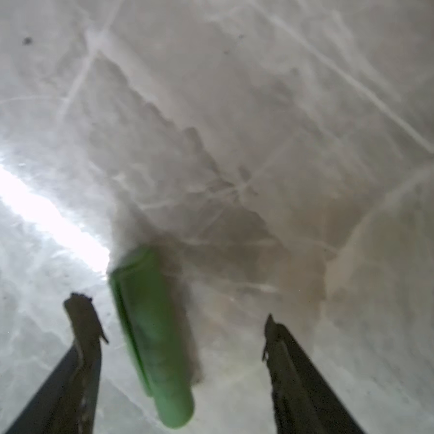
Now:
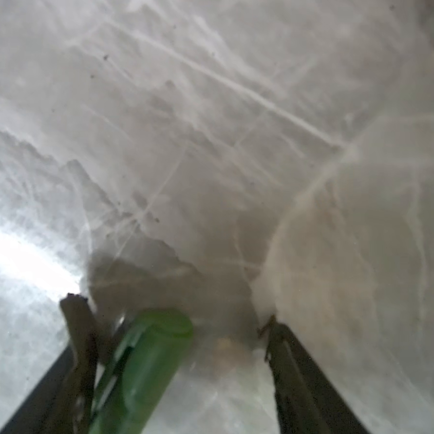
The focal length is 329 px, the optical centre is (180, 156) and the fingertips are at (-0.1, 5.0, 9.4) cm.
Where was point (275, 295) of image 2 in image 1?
[346, 278]
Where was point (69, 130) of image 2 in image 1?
[193, 99]
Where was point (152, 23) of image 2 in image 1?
[292, 11]
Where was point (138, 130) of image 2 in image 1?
[256, 109]
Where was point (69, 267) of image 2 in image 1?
[168, 223]
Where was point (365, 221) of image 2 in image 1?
out of view
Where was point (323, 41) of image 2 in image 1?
out of view
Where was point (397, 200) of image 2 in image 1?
out of view
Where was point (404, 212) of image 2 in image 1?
out of view
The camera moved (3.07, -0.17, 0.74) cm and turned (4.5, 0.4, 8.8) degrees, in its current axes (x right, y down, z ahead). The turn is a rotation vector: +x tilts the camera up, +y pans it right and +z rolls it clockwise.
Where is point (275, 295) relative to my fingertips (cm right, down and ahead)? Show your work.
In image 1: (346, 278)
Lens distortion: small
Without the rotation = (346, 278) rotated by (-4.5, -0.4, -8.8) degrees = (367, 280)
Shift in x = 367 - 275 = 92 px
Pixels from centre = 367 - 180 = 187 px
Depth = (focal length × move right - pixels from centre × move ahead) / shift = (329 × 3.07 - 187 × 0.74) / 92 = (1010.03 - 138.38) / 92 = 871.65 / 92 = 9.5 cm
Right of the camera ≈ 2.7 cm
Down from the camera ≈ 3.7 cm
From the fingertips = (right, down, depth) - fingertips = (2.7, 3.7, 9.5) - (-0.1, 5.0, 9.4) = (2.8, -1.3, 0.1) cm
Would closing now pinch that exact spot? maybe
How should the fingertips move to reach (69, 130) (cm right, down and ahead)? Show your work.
In image 1: (193, 99)
Lens distortion: small
Without the rotation = (193, 99) rotated by (-4.5, -0.4, -8.8) degrees = (184, 124)
Shift in x = 184 - 69 = 115 px
Pixels from centre = 184 - 180 = 4 px
Depth = (focal length × move right - pixels from centre × move ahead) / shift = (329 × 3.07 - 4 × 0.74) / 115 = (1010.03 - 2.96) / 115 = 1007.07 / 115 = 8.8 cm
Right of the camera = (x - centre x) × depth / focal length = (69 - 180) × 8.8 / 329 = -3.0 cm
Down from the camera = (y - centre y) × depth / focal length = (130 - 156) × 8.8 / 329 = -0.7 cm
From the fingertips = (right, down, depth) - fingertips = (-3.0, -0.7, 8.8) - (-0.1, 5.0, 9.4) = (-2.9, -5.7, -0.6) cm
Would closing now pinch that exact spot? no
